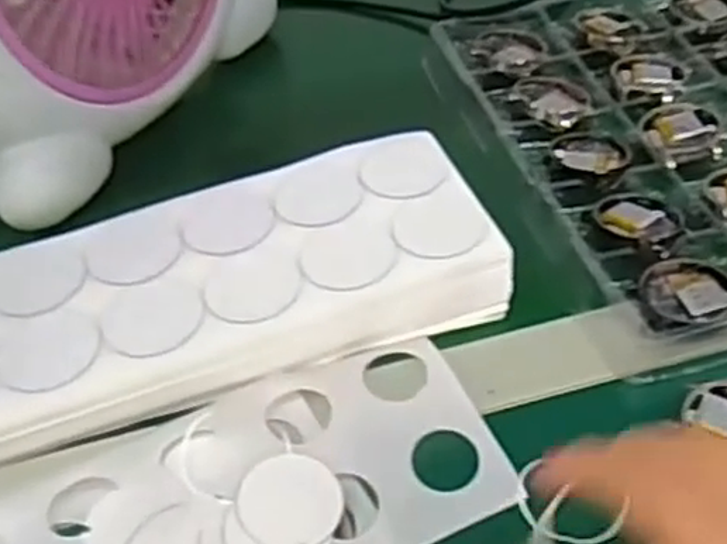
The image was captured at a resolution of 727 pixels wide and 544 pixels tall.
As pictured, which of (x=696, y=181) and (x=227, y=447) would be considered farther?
(x=696, y=181)

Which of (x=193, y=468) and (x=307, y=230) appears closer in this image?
(x=193, y=468)

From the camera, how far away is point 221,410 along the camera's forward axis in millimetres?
409

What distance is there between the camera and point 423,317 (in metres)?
0.438

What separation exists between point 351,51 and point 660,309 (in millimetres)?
347

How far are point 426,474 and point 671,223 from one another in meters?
0.187

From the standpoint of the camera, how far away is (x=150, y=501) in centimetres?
37.7

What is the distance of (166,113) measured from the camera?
0.595 m

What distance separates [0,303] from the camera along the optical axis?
437mm

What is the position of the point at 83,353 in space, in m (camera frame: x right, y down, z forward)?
(-0.122, 0.035, 0.418)

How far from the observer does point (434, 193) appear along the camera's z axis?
467mm

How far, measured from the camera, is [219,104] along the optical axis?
2.066ft

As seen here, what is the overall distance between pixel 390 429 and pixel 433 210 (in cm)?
11.3

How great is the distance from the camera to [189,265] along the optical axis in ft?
1.465

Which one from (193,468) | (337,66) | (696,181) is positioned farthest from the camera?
(337,66)

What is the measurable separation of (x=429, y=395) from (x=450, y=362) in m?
0.022

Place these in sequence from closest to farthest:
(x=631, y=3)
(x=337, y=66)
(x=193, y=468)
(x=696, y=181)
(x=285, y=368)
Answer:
1. (x=193, y=468)
2. (x=285, y=368)
3. (x=696, y=181)
4. (x=631, y=3)
5. (x=337, y=66)

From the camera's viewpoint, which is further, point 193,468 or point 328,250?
point 328,250

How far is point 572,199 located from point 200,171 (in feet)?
0.773

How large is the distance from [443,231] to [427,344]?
0.055 m

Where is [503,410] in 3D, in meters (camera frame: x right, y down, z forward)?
(0.062, 0.062, 0.416)

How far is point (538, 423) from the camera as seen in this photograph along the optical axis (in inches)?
16.50

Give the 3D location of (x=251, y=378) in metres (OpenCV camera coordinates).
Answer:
(-0.050, 0.047, 0.425)
